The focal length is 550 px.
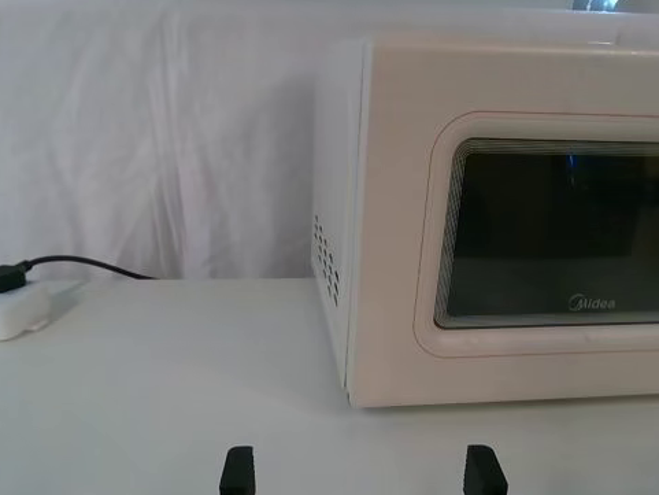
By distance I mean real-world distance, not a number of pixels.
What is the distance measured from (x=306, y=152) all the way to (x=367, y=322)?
0.353 m

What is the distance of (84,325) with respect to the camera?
0.506m

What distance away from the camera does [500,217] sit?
1.142ft

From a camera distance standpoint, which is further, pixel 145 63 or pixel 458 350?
pixel 145 63

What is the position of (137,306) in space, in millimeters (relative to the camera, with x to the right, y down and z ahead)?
(-195, 60, 550)

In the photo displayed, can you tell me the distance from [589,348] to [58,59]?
23.74 inches

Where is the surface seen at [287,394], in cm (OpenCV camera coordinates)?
(-3.2, 11.2, 41.0)

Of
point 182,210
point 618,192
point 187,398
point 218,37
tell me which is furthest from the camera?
point 182,210

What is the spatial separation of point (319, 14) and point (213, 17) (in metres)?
0.118

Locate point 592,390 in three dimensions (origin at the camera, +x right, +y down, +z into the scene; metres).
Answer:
(0.199, 0.108, 0.403)

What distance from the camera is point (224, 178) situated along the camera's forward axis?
665 mm

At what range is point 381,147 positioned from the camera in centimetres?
31.7

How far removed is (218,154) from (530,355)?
43.0cm

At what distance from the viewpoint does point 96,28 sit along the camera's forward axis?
0.601 m

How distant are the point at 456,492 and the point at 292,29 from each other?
0.510m

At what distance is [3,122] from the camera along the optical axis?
61.9cm

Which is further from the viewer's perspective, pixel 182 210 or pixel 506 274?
pixel 182 210

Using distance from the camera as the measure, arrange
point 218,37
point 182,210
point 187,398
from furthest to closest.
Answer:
point 182,210 → point 218,37 → point 187,398

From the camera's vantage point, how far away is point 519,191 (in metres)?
0.343

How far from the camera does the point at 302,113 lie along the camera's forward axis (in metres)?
0.651

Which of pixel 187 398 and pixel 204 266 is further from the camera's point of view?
pixel 204 266

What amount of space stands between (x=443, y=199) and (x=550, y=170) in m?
0.070

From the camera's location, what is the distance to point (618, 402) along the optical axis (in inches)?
16.17
